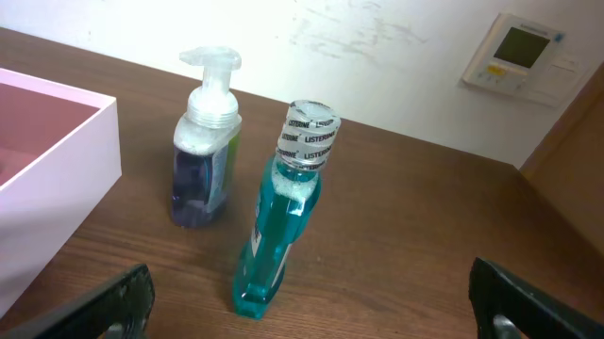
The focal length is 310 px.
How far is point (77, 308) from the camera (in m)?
0.065
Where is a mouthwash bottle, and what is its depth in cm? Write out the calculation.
Location: (290, 185)
Opposite edges: (256, 202), (309, 217)
Size in the image = √((309 - 256)² + (217 - 202)²) = 55 px
Actual size ≈ 3.4 cm
Depth = focal length × actual size / size in the image = 310 × 3.4 / 55 = 19.2 cm
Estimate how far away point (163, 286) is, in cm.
24.8
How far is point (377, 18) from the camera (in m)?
0.526
